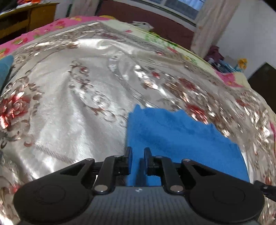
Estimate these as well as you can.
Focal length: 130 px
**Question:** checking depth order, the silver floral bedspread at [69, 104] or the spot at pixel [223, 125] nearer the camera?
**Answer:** silver floral bedspread at [69, 104]

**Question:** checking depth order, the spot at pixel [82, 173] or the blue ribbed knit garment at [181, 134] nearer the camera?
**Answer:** spot at pixel [82, 173]

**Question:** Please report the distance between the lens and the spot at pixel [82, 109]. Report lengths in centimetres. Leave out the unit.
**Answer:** 21

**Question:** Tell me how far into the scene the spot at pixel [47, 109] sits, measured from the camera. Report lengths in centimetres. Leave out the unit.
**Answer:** 18

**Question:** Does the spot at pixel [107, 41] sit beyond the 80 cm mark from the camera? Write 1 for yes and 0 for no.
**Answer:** 0

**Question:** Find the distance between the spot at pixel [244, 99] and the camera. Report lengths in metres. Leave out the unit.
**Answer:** 0.74

